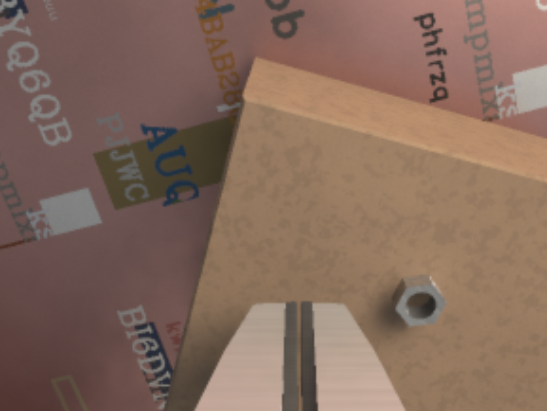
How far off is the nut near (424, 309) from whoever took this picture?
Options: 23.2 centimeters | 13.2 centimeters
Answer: 13.2 centimeters
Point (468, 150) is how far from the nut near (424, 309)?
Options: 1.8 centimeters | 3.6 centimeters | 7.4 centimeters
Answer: 3.6 centimeters
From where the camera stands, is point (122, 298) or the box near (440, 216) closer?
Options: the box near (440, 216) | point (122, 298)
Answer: the box near (440, 216)
